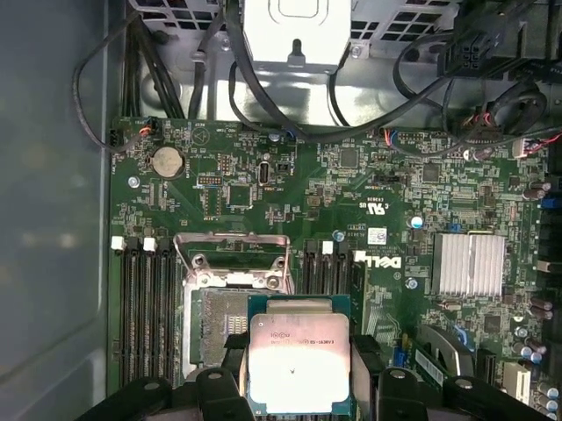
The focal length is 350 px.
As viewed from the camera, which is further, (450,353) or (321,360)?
(450,353)

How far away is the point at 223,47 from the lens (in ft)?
0.810

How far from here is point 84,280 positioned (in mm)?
215

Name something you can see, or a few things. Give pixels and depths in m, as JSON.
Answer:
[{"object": "socket", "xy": [219, 322], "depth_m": 0.241}, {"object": "cpu", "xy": [299, 360], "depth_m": 0.143}, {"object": "finned heatsink", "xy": [470, 262], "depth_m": 0.238}]

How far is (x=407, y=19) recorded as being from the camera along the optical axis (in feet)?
0.708

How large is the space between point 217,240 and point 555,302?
0.241 meters

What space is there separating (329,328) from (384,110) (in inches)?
6.90

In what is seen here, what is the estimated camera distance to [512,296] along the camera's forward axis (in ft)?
0.811

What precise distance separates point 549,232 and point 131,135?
29.9 cm

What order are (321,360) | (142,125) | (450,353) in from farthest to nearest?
(142,125) > (450,353) > (321,360)

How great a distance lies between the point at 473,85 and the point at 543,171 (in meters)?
0.079

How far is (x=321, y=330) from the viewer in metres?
0.144

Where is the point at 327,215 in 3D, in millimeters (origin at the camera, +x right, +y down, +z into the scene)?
(33, 0, 243)

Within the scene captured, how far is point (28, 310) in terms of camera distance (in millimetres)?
164

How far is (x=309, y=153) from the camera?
0.790 feet

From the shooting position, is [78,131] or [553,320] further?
[553,320]

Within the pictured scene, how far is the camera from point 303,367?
143 mm

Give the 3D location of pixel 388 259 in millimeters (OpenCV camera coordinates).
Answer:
(76, 31, 245)
